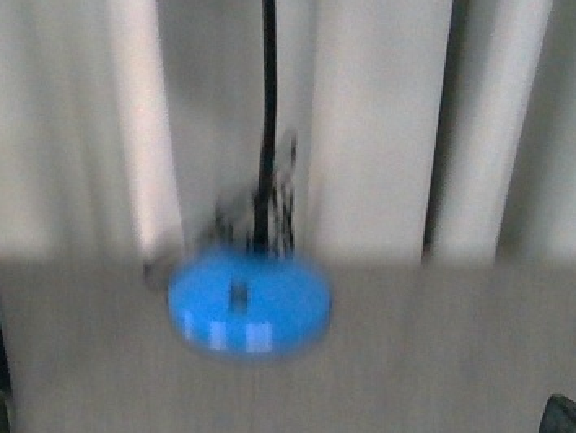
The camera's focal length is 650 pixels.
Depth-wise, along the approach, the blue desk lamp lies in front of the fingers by 36 cm.
